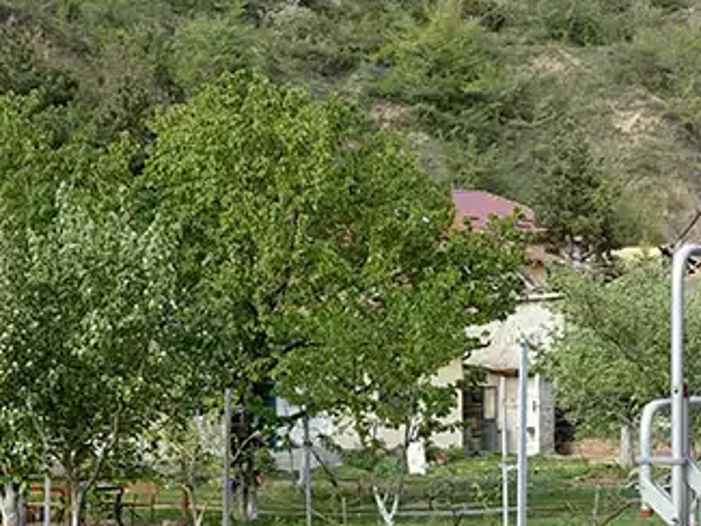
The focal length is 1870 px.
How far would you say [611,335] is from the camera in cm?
3700

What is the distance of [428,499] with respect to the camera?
105 ft

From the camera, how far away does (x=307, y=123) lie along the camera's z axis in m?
27.6

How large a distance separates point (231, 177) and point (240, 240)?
0.91m

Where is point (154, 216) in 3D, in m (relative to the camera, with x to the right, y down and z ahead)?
(-2.69, -0.65, 25.98)

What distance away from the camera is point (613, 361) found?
36.1 metres

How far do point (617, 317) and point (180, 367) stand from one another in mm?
19248

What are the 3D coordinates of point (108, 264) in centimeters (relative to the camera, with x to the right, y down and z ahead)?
(-234, 0, 1828)

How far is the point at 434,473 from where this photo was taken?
40.1m

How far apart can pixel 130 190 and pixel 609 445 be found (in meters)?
27.7

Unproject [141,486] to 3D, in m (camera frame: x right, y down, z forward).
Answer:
(-4.13, 4.46, 37.31)

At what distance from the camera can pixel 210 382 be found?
19.3 meters

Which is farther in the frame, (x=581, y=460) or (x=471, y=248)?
(x=581, y=460)

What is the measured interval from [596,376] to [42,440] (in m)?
19.9

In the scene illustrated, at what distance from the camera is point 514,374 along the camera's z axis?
5027 cm

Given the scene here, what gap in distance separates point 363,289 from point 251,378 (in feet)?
8.02

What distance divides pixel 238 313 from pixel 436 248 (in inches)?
158

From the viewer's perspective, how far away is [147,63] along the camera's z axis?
215ft

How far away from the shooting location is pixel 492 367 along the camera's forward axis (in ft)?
168
